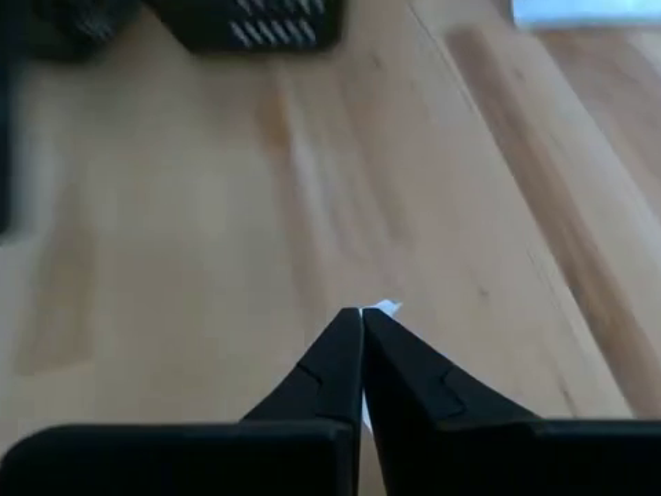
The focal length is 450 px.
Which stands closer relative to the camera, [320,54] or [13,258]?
[13,258]

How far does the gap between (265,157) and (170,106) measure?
66mm

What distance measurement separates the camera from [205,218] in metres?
0.197

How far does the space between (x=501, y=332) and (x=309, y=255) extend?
7.9 cm

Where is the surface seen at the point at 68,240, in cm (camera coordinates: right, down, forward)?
(-11.9, -0.3, 19.9)

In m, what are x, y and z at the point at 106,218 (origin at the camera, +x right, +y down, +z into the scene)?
(-0.103, -0.014, 0.203)

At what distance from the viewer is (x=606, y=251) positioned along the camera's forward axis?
17.0 centimetres

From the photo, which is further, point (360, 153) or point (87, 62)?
point (87, 62)

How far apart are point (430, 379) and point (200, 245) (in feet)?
0.469

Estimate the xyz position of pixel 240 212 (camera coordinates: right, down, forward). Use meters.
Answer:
(-0.040, -0.015, 0.197)

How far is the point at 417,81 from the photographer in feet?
0.721

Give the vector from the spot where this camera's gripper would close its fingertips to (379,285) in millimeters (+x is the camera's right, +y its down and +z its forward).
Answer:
(10, -4, 65)

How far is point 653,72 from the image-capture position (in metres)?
0.207

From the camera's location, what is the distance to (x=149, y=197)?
0.674ft

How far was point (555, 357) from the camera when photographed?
0.155 m

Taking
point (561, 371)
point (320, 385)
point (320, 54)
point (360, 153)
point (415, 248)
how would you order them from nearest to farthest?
point (320, 385), point (561, 371), point (415, 248), point (360, 153), point (320, 54)

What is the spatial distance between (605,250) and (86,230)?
0.219m

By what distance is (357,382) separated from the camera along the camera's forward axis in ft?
0.226

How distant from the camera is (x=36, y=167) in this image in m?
0.222

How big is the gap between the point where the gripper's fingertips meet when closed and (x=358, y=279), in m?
0.067

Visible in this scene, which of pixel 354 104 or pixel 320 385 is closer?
pixel 320 385

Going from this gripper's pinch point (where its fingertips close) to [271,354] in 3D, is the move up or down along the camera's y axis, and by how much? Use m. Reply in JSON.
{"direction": "down", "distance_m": 0.021}

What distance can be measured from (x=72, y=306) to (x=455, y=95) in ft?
0.644

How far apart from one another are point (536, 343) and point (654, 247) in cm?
6.2

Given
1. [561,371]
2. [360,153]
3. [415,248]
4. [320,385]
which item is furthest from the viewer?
[360,153]

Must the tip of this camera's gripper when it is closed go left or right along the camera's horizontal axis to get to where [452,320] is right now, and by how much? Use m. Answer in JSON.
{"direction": "right", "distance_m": 0.036}

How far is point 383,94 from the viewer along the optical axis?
219 mm
